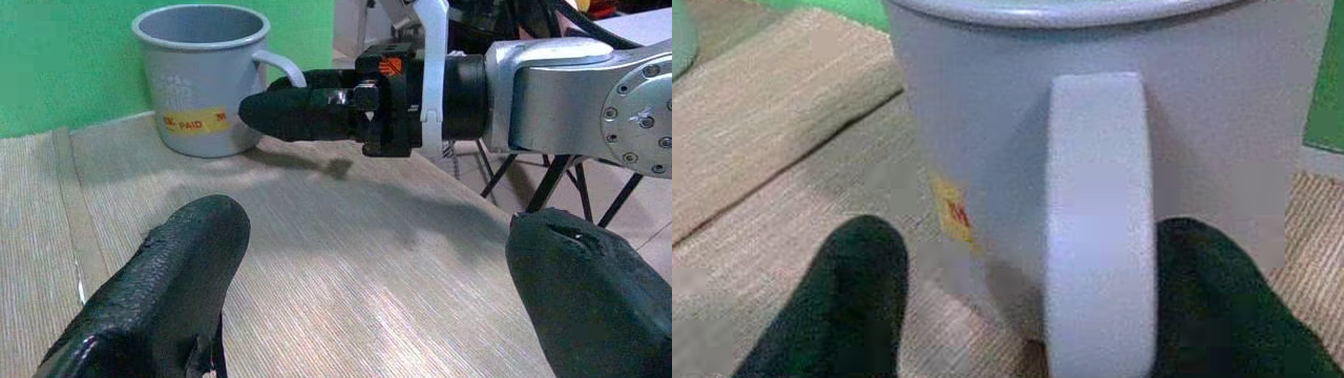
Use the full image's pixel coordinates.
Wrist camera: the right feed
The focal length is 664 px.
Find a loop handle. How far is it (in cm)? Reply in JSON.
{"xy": [1116, 91], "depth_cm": 9.3}
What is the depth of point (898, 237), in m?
0.09
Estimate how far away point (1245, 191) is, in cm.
12.1
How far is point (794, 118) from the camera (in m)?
0.26
